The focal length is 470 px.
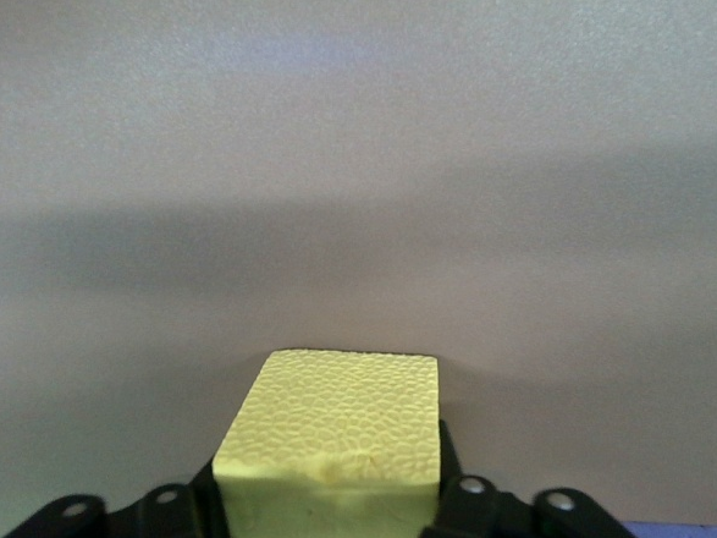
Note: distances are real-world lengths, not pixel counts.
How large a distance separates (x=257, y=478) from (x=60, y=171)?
0.396 feet

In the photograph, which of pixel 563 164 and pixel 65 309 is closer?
pixel 563 164

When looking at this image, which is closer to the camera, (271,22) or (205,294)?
(271,22)

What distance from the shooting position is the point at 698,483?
0.168 m

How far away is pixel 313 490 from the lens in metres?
0.114

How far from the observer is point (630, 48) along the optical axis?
130 mm

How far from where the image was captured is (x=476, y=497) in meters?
0.108

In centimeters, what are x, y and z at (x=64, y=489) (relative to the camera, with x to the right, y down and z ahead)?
(-12.6, 9.5, 20.5)

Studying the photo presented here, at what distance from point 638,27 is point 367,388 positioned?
0.130 m

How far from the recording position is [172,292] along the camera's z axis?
0.169 meters

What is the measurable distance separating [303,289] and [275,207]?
0.029m

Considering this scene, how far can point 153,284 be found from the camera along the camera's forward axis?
0.553 feet

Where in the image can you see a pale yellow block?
[338,415]

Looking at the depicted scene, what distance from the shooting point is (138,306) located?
172 mm

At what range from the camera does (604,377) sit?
160mm

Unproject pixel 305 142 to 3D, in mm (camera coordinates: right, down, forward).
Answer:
(-16, -39, 148)

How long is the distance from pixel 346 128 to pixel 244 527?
11.4 cm
